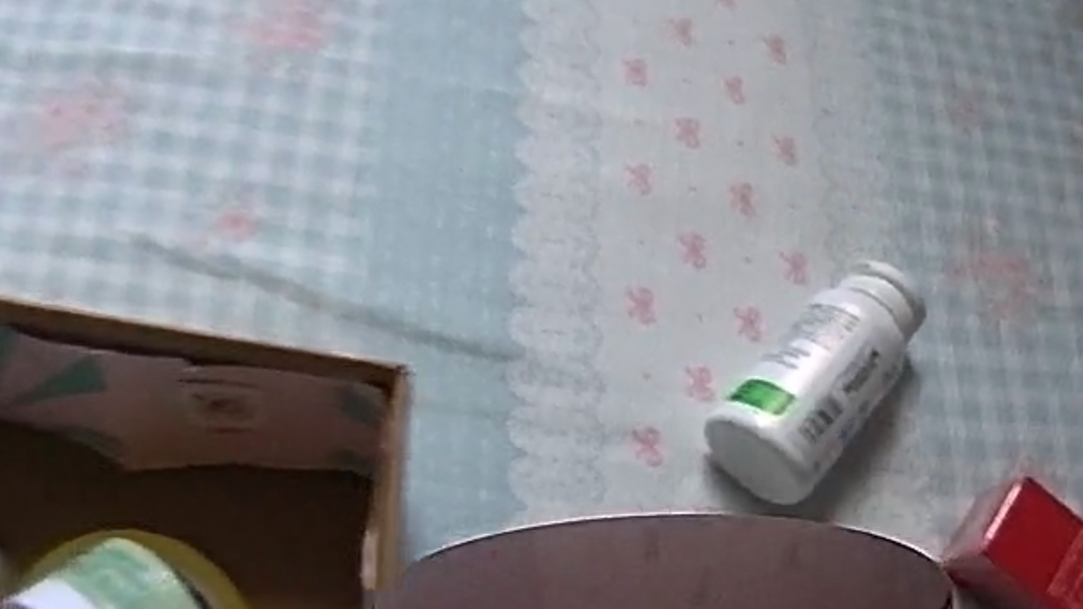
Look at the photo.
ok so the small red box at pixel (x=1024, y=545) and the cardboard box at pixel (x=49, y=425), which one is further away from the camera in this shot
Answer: The small red box.
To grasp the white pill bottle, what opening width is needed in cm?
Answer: 4 cm.
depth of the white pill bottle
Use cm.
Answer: 41 cm.
